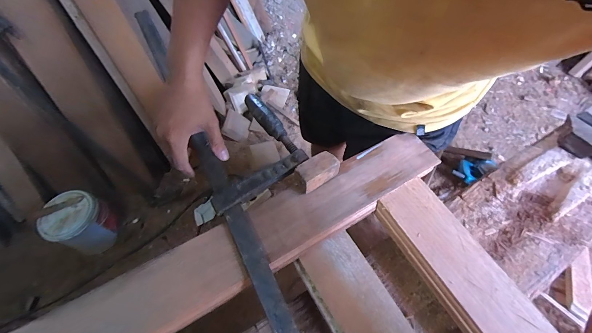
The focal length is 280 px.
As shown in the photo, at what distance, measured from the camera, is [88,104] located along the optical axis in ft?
3.348

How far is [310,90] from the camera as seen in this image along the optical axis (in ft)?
2.128

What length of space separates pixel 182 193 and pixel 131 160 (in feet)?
0.834

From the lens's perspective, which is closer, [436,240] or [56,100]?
[436,240]

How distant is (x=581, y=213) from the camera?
1.712ft

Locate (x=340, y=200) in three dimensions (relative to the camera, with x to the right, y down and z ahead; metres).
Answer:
(0.073, 0.056, 0.446)

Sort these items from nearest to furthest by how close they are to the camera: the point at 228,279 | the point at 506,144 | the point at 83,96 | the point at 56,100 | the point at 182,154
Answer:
the point at 228,279
the point at 182,154
the point at 56,100
the point at 83,96
the point at 506,144

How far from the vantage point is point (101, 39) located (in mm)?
859

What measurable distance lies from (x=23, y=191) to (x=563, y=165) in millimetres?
1670

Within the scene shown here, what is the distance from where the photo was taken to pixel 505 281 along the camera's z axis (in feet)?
1.322

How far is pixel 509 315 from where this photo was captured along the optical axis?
1.244ft

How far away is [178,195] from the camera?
115.3cm

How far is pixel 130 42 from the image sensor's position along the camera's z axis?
962 mm

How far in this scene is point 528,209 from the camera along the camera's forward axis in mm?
528

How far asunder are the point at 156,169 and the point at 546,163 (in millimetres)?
1337

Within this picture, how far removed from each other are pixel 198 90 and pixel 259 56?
1.252 metres

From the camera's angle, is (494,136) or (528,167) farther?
(494,136)

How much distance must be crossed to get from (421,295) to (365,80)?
1.128 ft

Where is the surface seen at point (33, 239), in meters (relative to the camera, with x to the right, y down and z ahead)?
(-1.088, 0.304, 1.144)

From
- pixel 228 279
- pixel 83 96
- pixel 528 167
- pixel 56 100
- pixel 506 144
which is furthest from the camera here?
pixel 506 144

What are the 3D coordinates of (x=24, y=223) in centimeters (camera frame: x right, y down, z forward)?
(-115.2, 24.0, 117.1)

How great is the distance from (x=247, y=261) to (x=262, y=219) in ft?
0.213

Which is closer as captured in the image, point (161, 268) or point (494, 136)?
point (161, 268)
